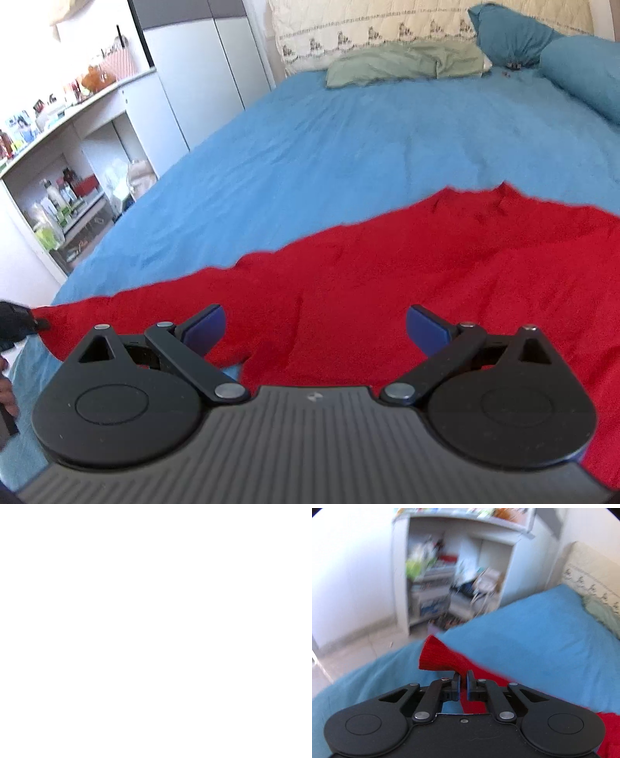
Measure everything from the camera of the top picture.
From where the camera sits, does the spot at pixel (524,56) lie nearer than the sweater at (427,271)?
Nope
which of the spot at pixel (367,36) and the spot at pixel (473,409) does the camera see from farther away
The spot at pixel (367,36)
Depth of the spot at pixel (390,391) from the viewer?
~59mm
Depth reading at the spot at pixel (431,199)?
~351mm
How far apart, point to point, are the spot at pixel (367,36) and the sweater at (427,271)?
~1336mm
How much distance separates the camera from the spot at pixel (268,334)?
~269mm
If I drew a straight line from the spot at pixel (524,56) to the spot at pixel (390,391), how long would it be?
~1441mm
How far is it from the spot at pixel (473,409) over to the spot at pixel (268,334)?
~238mm
